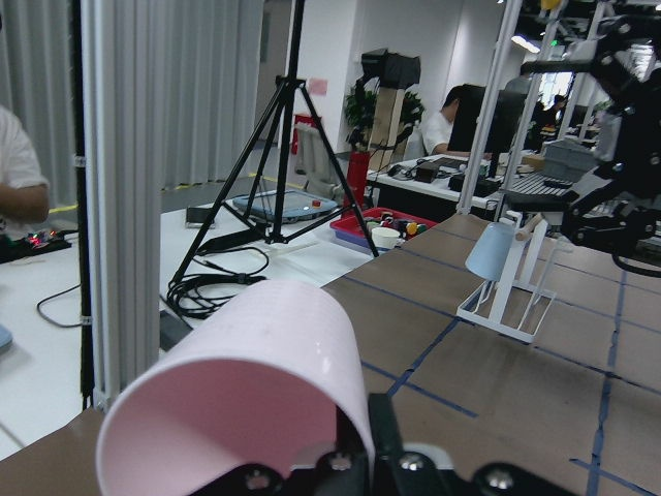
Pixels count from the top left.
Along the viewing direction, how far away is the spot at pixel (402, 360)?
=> 27.1 inches
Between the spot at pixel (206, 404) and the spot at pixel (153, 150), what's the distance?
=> 13.7 inches
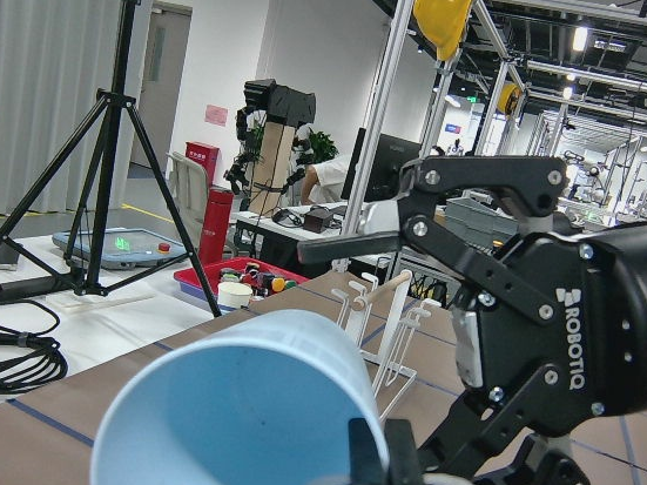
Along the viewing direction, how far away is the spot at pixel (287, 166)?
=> 90.1 inches
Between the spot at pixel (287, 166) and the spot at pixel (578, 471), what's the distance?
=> 84.0 inches
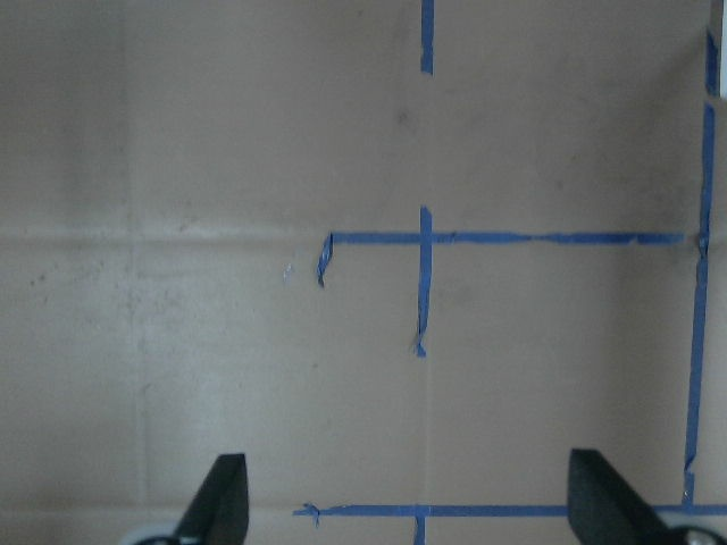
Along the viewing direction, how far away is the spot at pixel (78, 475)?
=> 18.5 inches
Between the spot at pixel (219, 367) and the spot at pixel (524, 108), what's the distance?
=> 13.4 inches
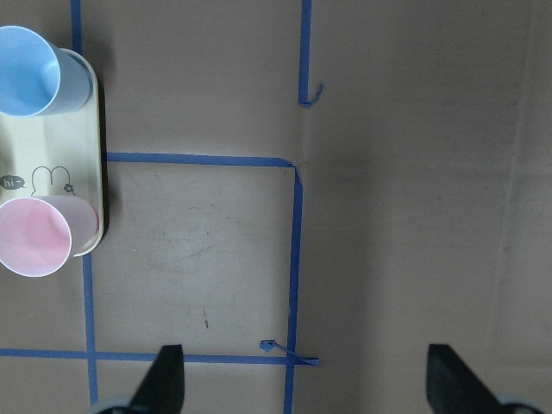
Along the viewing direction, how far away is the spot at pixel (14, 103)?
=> 15.0 inches
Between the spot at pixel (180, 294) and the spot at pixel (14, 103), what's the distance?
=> 10.2 inches
